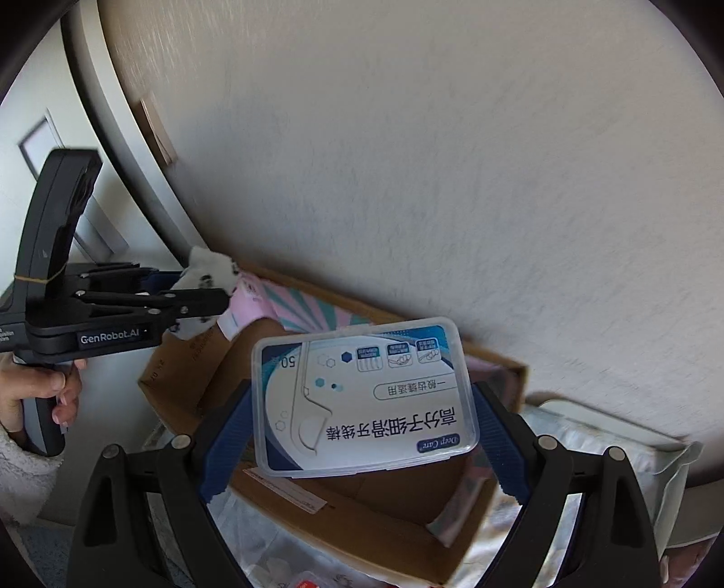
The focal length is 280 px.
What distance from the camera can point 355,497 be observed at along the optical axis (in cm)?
21.2

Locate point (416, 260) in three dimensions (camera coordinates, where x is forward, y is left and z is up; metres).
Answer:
(0.182, -0.037, 0.032)

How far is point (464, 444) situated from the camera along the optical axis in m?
0.09

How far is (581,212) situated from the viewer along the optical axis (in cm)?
9.3

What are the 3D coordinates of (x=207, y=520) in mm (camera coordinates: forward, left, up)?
(40, 34, -46)

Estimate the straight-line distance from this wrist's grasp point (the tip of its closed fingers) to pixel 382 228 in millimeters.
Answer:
100

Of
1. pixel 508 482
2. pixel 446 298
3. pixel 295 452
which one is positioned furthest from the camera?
pixel 446 298

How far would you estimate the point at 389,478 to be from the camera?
0.715 feet

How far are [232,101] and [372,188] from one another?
0.12 meters

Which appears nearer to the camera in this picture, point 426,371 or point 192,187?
point 426,371

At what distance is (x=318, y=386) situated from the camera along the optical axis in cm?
10.2

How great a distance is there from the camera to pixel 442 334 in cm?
10.8

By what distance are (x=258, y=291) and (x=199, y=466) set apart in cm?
25.0

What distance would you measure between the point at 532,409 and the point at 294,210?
11.56 inches

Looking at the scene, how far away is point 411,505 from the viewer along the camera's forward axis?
0.20m

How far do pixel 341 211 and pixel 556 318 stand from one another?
0.528ft

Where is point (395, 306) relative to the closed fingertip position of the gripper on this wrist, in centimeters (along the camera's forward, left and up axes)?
(10.6, -2.8, 3.8)

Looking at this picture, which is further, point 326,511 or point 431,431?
point 326,511

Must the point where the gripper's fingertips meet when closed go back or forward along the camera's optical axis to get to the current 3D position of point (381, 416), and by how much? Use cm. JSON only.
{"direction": "back", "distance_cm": 3.4}

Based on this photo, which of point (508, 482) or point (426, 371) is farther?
point (426, 371)

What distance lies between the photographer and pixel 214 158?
193 mm

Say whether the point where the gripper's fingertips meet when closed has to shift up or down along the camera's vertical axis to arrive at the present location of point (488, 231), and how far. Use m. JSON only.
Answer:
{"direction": "up", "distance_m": 0.078}

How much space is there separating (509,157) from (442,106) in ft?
0.12

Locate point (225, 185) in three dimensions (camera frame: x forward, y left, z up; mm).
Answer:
(215, 124, 112)

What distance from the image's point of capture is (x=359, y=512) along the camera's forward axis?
188mm

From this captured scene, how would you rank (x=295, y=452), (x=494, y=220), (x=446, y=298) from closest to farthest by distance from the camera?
(x=295, y=452)
(x=494, y=220)
(x=446, y=298)

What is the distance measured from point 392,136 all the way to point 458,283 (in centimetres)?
10.3
